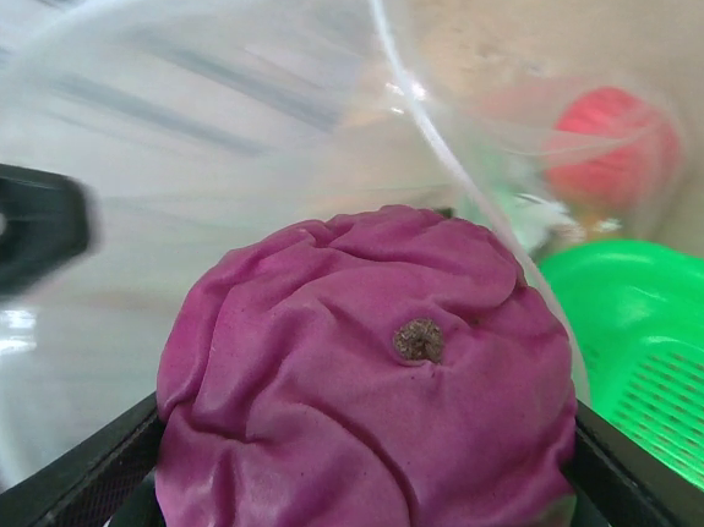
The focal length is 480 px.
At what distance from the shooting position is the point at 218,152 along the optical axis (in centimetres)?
57.3

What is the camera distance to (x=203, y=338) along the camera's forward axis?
0.081 metres

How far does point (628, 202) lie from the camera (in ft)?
0.998

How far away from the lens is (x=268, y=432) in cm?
6.8

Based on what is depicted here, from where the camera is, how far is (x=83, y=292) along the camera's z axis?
56.7 cm

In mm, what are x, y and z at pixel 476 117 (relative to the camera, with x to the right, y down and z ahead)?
(108, -126, 413)

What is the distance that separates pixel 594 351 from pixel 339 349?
0.853 feet

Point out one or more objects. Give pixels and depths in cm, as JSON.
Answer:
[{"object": "wrinkled purple toy cabbage", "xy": [372, 364], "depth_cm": 7.1}, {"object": "red toy fruit", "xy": [612, 143], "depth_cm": 30.1}]

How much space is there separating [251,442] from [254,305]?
0.069 ft

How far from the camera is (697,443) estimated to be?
0.264 m

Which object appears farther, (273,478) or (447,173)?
(447,173)

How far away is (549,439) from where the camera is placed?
0.074 m

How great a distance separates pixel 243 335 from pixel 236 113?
0.536 metres

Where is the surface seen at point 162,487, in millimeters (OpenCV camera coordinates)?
(-29, 34, 74)

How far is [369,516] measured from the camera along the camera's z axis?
63mm

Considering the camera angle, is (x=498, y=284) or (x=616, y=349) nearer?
(x=498, y=284)

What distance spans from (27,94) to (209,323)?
49.1 cm

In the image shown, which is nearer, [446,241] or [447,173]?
[446,241]
